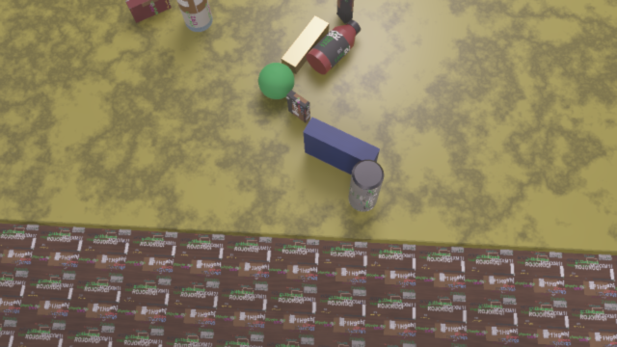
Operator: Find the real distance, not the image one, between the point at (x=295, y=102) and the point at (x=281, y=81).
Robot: 52 mm
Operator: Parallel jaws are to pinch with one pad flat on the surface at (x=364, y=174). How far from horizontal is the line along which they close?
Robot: 90°
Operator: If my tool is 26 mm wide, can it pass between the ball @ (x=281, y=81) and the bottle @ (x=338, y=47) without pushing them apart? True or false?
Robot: true
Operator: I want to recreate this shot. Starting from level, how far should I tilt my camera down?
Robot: 70°
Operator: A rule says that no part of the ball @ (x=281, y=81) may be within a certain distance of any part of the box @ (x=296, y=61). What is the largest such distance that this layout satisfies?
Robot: 14 mm
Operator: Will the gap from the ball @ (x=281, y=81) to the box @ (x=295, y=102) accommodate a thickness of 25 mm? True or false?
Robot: false
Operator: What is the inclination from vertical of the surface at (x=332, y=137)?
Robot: 90°
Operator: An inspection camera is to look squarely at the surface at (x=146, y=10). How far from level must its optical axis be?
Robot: 0°
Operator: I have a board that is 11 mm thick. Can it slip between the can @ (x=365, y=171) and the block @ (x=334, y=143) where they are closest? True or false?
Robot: false
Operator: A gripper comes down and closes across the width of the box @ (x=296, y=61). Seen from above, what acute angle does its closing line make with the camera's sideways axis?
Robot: 37°
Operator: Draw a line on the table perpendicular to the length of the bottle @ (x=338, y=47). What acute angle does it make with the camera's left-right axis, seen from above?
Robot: 45°
